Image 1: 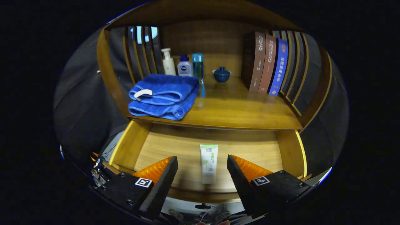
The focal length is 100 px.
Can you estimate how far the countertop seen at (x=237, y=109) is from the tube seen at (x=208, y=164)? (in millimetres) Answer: 186 mm
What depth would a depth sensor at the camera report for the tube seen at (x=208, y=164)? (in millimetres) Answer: 252 mm
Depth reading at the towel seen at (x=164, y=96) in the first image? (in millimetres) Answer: 228 mm
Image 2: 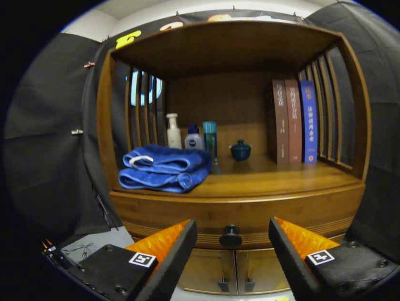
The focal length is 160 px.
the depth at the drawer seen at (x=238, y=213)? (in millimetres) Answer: 229 mm
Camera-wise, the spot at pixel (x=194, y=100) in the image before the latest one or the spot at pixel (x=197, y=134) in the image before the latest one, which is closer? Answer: the spot at pixel (x=194, y=100) in the image before the latest one
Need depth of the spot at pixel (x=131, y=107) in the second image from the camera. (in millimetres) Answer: 382 mm
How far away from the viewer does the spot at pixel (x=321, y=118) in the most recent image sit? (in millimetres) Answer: 328 mm
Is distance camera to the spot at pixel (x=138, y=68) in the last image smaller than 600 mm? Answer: yes
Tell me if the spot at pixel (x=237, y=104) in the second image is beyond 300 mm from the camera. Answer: yes
